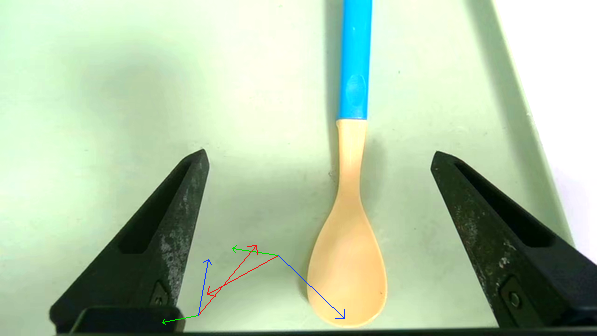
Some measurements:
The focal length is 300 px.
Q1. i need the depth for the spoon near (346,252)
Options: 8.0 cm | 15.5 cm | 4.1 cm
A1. 15.5 cm

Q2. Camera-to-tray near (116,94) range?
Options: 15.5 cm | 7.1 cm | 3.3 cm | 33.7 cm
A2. 15.5 cm

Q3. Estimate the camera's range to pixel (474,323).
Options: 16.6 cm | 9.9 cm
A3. 16.6 cm

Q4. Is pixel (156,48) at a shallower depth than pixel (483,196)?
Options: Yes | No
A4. No

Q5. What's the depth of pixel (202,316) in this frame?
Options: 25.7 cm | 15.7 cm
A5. 15.7 cm

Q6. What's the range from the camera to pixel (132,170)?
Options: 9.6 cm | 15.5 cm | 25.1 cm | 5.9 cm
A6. 15.5 cm

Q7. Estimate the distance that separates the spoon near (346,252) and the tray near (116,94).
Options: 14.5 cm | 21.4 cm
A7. 14.5 cm

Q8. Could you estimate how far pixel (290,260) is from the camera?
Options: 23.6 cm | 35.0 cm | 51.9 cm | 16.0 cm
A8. 16.0 cm

